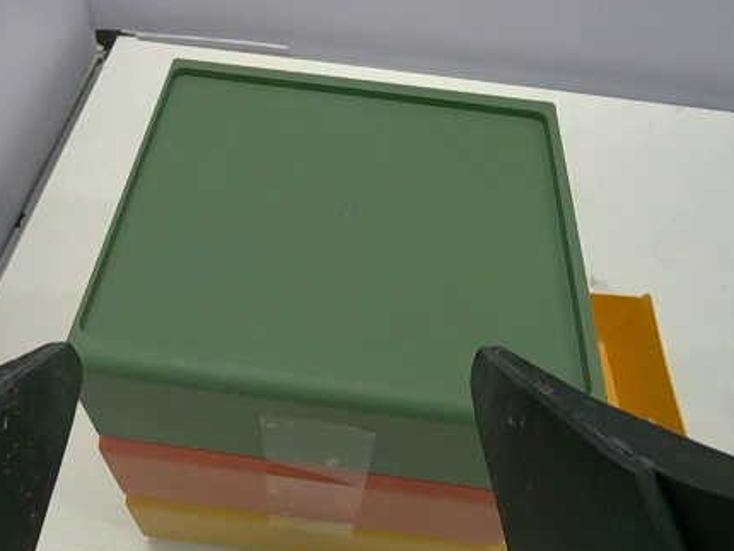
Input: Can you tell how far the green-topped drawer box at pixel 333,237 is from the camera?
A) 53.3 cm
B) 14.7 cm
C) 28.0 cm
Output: C
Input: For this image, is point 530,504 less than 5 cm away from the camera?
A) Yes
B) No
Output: B
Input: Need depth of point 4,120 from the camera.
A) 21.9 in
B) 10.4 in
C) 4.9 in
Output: A
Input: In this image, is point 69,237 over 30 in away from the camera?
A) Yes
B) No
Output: B
